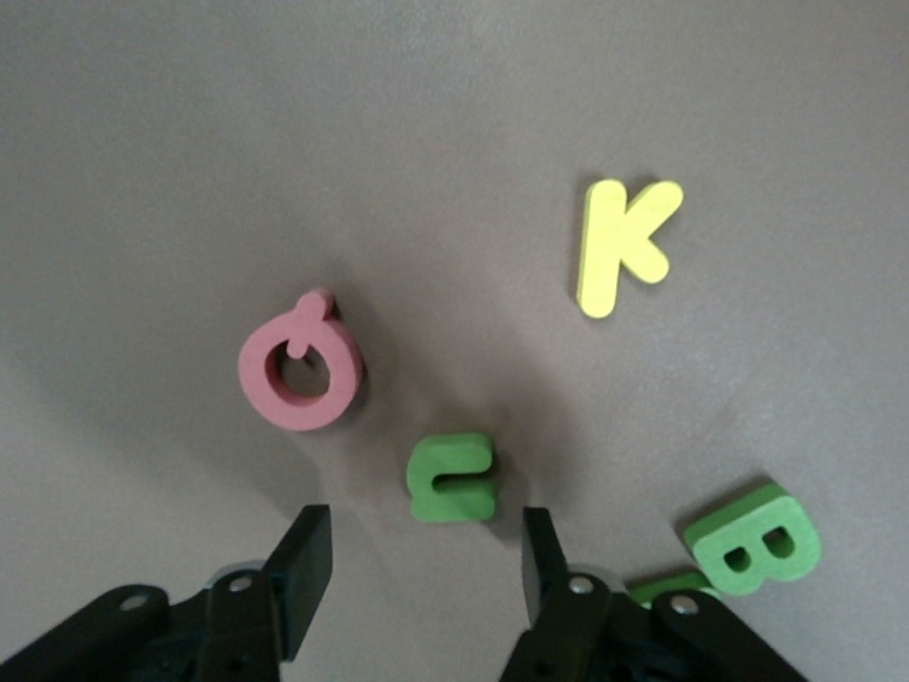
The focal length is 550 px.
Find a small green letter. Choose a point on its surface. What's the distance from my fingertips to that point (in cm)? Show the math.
Where the fingertips would meet: pixel (424, 555), depth ≈ 16.4 cm
Small green letter: pixel (452, 506), depth ≈ 15.3 cm
Forward = object depth − fingertip depth = 15.3 − 16.4 = -1.1 cm
Right of the fingertips ≈ 0.8 cm
Down from the fingertips ≈ -1.8 cm
Distance = √(forward² + right² + down²) = √((-1.1)² + 0.8² + (-1.8)²) = 2.3 cm
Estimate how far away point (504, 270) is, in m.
0.146
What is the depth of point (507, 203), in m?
0.142
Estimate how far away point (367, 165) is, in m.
0.143
